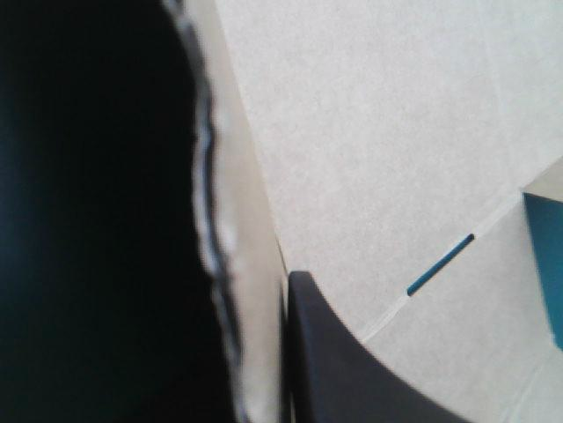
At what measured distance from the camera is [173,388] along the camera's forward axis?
0.068 meters

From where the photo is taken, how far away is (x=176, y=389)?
0.067 meters

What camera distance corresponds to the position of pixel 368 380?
6.9cm

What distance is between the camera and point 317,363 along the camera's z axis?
7.4 cm

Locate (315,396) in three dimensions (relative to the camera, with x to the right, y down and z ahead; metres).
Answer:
(0.005, 0.030, 0.064)

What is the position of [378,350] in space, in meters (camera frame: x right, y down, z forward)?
(0.042, 0.066, 0.181)

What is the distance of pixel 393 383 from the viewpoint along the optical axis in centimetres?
6.8

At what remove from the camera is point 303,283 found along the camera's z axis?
0.108 meters

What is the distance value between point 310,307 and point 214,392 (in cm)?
3.4

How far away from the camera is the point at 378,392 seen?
65mm

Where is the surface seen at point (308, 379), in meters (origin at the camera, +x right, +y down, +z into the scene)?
(0.005, 0.030, 0.070)

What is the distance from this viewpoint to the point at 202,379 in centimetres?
6.9

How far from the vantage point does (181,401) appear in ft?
0.207
